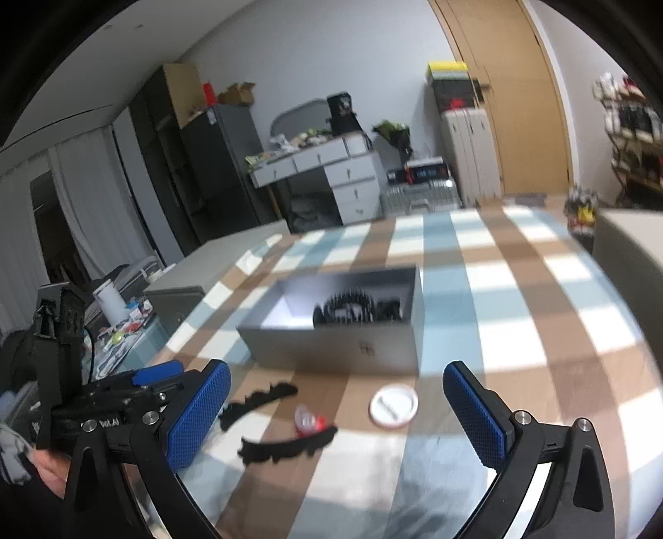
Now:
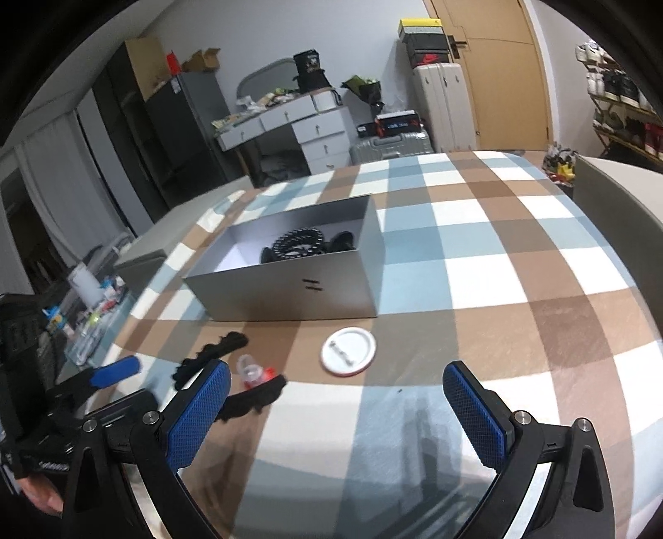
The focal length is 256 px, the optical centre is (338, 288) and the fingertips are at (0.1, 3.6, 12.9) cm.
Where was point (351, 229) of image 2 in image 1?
[397, 296]
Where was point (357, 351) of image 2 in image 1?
[402, 407]
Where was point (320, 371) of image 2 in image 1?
[369, 423]
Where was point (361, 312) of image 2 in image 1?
[405, 372]
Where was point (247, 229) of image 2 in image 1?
[296, 285]
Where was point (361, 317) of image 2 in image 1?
[404, 374]
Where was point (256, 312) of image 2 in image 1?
[304, 363]
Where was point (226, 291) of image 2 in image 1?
[280, 344]
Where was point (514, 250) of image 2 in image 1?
[538, 315]
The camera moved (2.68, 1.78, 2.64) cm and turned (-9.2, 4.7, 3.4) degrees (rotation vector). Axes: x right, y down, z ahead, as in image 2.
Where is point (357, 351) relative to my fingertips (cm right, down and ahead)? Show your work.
In image 1: (402, 407)
Lens distortion: too large to triangulate
Depth by eye ≈ 17.8 cm
Right of the camera = (x - centre x) × depth / focal length = (357 - 338) × 17.8 / 256 = 1.3 cm
Down from the camera = (y - centre y) × depth / focal length = (351 - 288) × 17.8 / 256 = 4.4 cm
Offset = (right, down, depth) - fingertips = (1.3, 4.4, 17.8) - (0.1, 3.6, 12.9) = (1.2, 0.8, 4.9) cm
Is that point where the fingertips would close? no
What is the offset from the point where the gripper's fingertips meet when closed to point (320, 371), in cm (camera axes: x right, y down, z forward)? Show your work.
In image 1: (369, 423)
Lens distortion: too large to triangulate
Depth by eye ≈ 17.8 cm
Right of the camera ≈ -1.3 cm
Down from the camera ≈ 6.0 cm
Offset = (right, down, depth) - fingertips = (-1.3, 6.0, 17.8) - (0.1, 3.6, 12.9) = (-1.4, 2.4, 4.9) cm
Is that point where the fingertips would close? no
